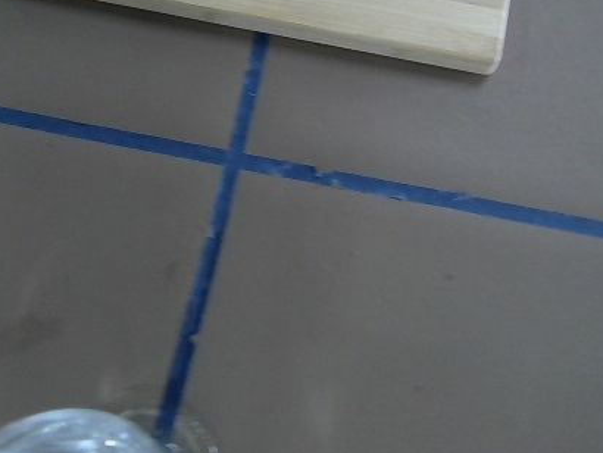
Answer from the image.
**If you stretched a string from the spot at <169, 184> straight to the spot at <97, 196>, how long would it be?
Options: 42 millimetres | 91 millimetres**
42 millimetres

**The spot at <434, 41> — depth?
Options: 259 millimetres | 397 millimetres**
397 millimetres

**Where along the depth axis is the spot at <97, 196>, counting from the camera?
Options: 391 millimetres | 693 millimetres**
391 millimetres

